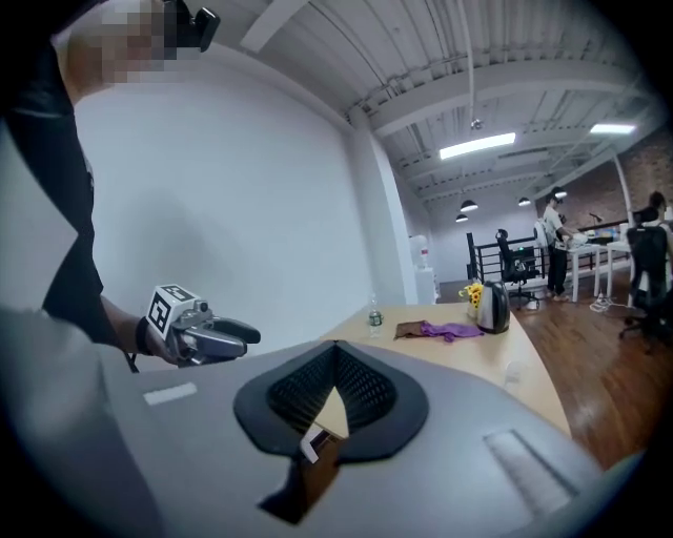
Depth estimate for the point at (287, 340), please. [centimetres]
73.2

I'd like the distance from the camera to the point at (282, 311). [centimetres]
74.1

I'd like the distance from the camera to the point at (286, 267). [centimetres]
79.4

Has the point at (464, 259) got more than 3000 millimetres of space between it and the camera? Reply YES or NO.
YES

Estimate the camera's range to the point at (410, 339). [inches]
26.2

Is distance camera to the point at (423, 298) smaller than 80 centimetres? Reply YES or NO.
NO

